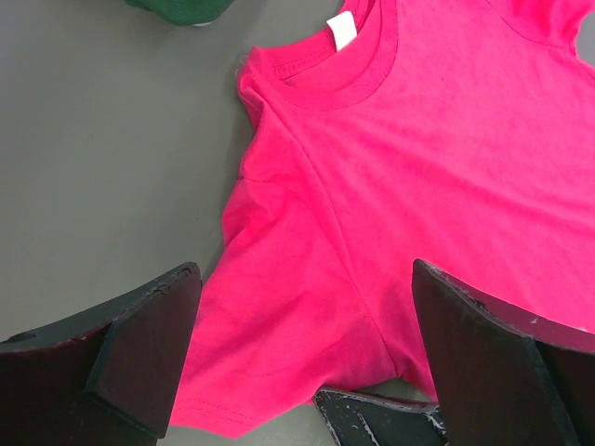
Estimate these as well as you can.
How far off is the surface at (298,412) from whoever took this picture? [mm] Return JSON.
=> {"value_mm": 271}
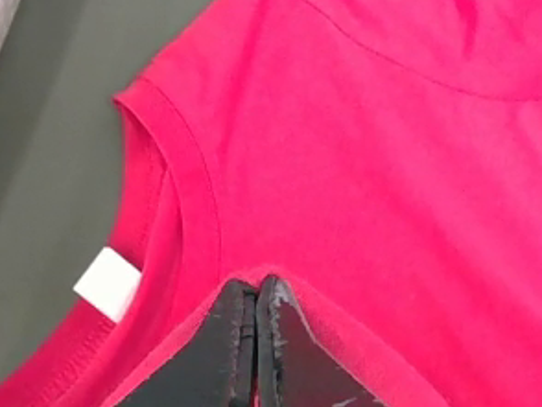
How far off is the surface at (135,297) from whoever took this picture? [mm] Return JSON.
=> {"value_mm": 335}
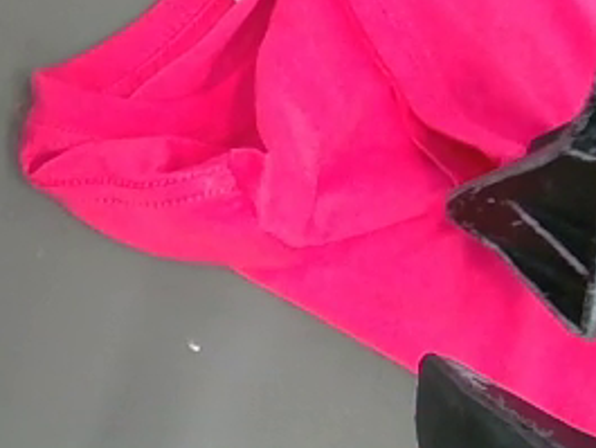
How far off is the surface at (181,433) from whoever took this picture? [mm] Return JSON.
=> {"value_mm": 321}
